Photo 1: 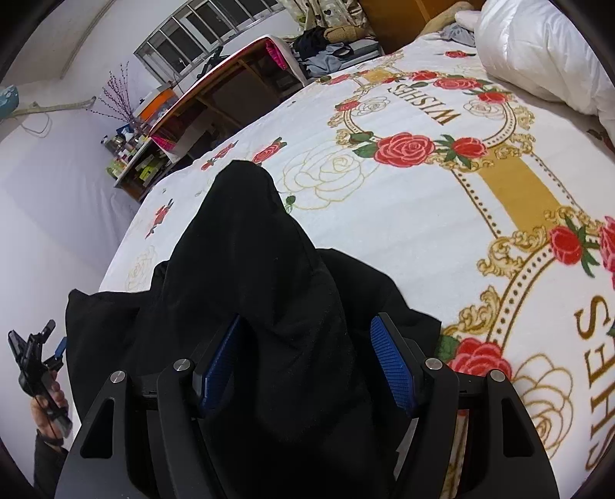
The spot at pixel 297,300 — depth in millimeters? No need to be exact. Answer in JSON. {"answer_mm": 128}
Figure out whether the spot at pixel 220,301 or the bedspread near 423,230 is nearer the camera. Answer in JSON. {"answer": "spot at pixel 220,301"}
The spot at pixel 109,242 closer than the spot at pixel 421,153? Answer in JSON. {"answer": false}
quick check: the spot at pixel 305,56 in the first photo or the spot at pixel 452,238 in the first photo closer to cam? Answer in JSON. {"answer": "spot at pixel 452,238 in the first photo"}
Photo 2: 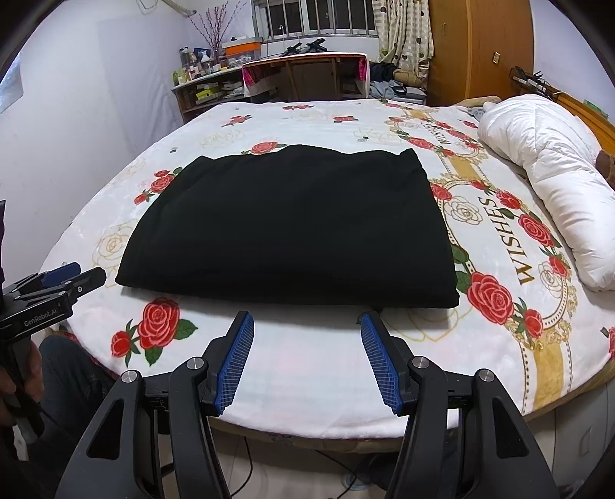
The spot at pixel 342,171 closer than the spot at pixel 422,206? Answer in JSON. {"answer": false}
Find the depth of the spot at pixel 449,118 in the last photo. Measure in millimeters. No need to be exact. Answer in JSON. {"answer_mm": 921}
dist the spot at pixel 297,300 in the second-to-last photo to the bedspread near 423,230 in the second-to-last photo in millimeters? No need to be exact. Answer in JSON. {"answer_mm": 171}
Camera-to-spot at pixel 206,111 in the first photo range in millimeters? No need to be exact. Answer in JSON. {"answer_mm": 1404}
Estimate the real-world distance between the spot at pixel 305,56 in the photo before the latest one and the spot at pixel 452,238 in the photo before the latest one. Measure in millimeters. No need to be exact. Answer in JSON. {"answer_mm": 1399}
